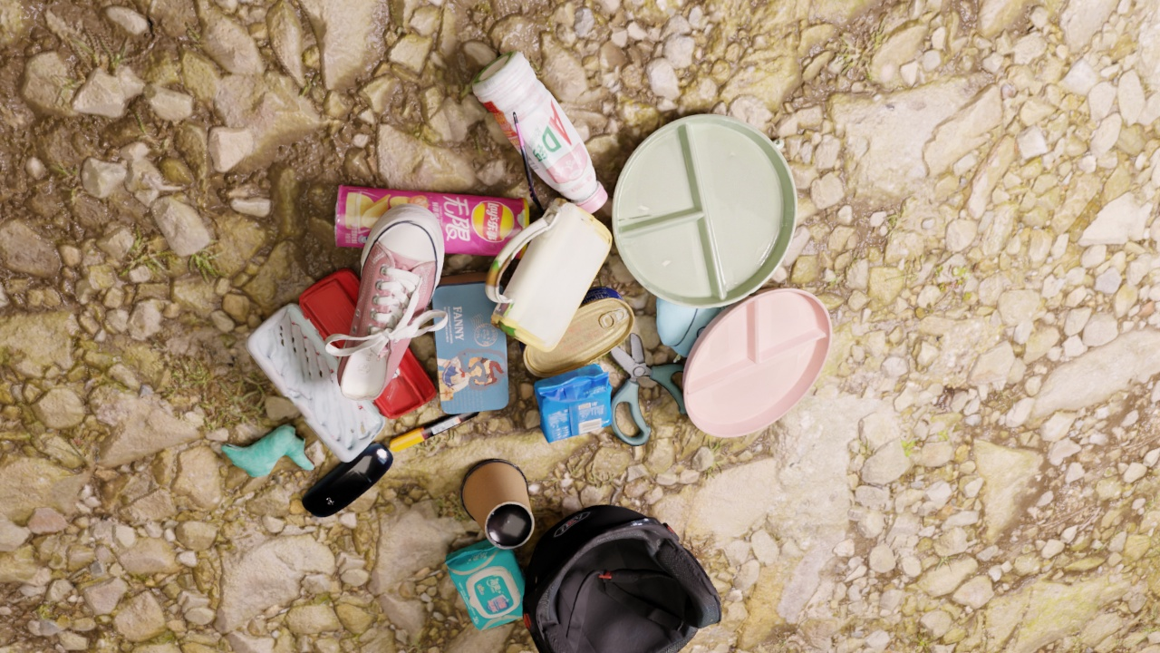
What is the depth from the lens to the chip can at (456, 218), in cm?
94.2
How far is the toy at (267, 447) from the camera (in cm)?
103.7
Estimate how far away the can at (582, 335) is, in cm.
104.2
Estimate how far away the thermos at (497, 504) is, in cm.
107.4
